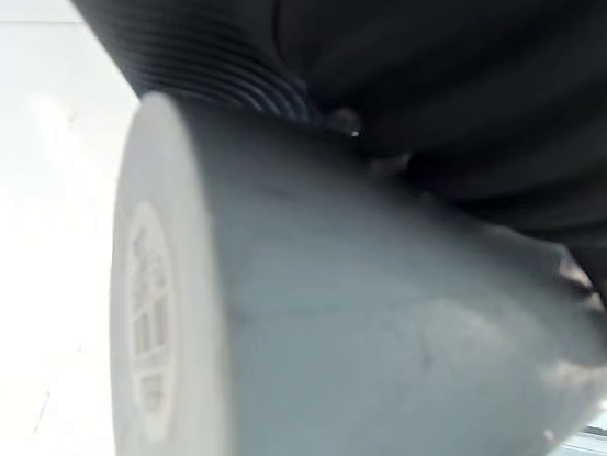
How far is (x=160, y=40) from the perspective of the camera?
67mm

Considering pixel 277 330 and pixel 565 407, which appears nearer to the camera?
pixel 277 330

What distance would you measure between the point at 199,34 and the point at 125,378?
3.57 inches

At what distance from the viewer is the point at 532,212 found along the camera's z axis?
6.1 cm

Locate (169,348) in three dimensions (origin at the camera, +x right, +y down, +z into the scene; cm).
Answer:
(-2.6, 2.4, 6.9)

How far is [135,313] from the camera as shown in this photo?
9.0cm

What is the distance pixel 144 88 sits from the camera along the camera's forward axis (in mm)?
84

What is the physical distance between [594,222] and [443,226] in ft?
0.087

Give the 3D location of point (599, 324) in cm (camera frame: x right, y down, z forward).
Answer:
(7.3, 2.4, 7.7)

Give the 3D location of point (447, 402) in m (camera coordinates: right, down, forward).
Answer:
(0.029, 0.036, 0.066)

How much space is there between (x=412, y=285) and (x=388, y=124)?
32 mm

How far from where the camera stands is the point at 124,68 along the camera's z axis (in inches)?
3.15

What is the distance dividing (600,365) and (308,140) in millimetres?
94

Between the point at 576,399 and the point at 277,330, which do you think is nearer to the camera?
the point at 277,330

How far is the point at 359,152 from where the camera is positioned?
70 millimetres

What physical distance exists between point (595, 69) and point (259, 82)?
6.0 cm

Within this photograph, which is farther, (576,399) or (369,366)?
(576,399)

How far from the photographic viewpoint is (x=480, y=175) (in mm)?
60

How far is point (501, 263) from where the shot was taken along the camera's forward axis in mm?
69

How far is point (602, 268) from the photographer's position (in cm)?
6.6
